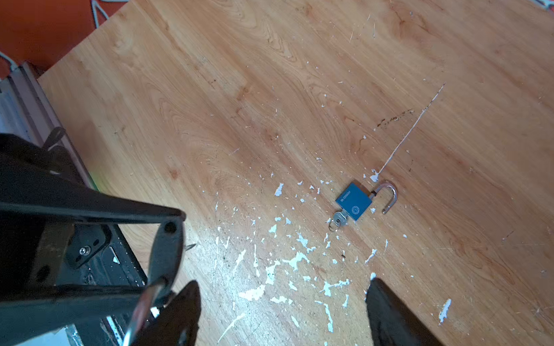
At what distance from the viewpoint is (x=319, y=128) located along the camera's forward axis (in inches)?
13.72

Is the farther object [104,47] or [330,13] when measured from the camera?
[104,47]

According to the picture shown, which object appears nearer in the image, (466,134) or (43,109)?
(466,134)

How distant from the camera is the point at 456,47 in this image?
333 millimetres

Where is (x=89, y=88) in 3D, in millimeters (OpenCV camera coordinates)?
(-356, -152, 436)

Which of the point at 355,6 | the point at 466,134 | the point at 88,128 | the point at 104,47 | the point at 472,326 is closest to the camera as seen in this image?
the point at 472,326

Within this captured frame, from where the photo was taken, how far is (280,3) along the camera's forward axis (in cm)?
39.9

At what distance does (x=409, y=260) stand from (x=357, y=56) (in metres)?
0.297

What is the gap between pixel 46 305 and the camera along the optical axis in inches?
3.56

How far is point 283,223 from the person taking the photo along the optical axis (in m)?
0.334

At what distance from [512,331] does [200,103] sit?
52.0cm

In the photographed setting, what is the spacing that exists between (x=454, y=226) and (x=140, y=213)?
358 millimetres

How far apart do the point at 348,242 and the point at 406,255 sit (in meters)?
0.076

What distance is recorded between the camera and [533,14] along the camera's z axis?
32.2 centimetres

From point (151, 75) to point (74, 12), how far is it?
0.237 m

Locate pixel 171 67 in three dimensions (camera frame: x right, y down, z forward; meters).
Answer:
(-0.193, -0.182, 0.414)

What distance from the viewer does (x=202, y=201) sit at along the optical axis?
360 millimetres

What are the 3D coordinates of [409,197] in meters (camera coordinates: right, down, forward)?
(0.187, 0.032, 0.310)

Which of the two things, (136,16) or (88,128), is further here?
(136,16)

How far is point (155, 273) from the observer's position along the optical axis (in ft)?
0.342

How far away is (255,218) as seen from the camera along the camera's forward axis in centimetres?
34.2

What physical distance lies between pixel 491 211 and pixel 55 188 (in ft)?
1.398

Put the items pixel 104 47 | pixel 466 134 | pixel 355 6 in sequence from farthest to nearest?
pixel 104 47 > pixel 355 6 > pixel 466 134
